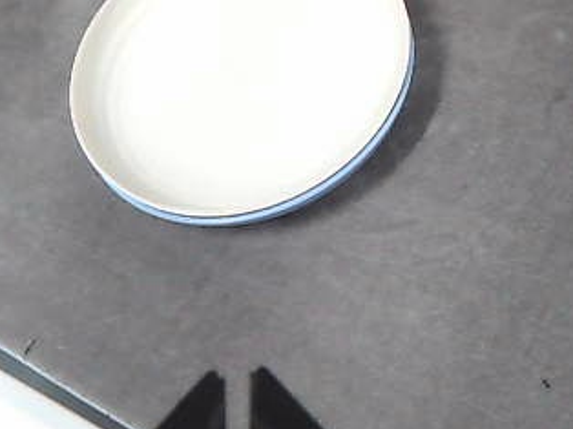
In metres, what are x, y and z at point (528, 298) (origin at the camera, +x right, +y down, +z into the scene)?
(0.112, 0.039, 0.393)

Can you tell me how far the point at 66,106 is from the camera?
1.752 ft

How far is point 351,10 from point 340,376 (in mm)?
217

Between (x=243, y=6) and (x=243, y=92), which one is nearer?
(x=243, y=92)

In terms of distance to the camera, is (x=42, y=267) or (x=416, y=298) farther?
(x=42, y=267)

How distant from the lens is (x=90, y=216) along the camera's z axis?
485 millimetres

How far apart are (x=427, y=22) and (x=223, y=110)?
0.430ft

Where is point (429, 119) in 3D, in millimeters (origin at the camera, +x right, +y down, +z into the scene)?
(78, -52, 456)

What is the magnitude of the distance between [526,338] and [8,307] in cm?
28.1

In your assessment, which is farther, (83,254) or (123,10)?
(123,10)

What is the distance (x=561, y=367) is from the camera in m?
0.375

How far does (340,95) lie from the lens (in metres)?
0.466

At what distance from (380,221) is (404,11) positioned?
0.384ft

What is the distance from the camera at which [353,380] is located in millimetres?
395

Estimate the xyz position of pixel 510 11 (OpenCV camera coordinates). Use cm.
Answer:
(12.7, -11.6, 47.8)

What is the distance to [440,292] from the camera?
0.406 metres

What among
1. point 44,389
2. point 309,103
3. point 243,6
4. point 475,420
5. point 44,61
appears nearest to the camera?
point 475,420

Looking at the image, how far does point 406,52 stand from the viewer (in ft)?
1.457

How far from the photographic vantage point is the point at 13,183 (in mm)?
513

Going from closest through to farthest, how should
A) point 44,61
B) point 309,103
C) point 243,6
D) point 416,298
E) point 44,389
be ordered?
point 416,298 < point 44,389 < point 309,103 < point 243,6 < point 44,61

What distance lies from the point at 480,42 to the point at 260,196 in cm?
15.4

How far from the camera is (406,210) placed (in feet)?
1.416

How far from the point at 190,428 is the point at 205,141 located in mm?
386
